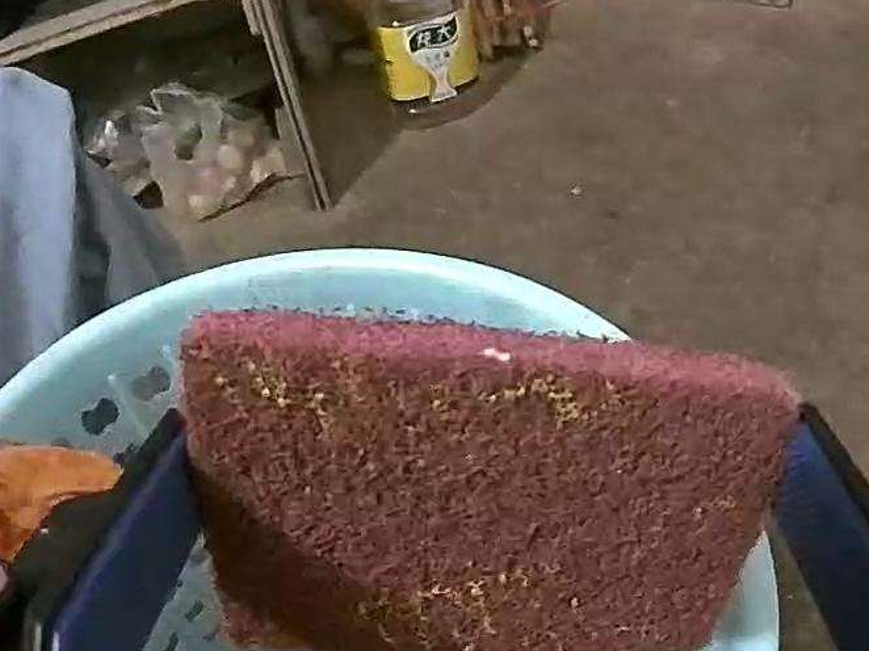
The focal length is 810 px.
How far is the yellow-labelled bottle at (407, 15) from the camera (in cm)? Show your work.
Physical size ≈ 14.6 cm
Edge pixels: (371, 23), (465, 4)
Size in pixels = √((465 - 371)² + (23 - 4)²) = 96 px
Depth = focal length × physical size / size in pixels = 810 × 14.6 / 96 = 123.2 cm
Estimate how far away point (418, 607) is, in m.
0.113
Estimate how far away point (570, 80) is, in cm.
134.3
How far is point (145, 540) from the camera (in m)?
0.083
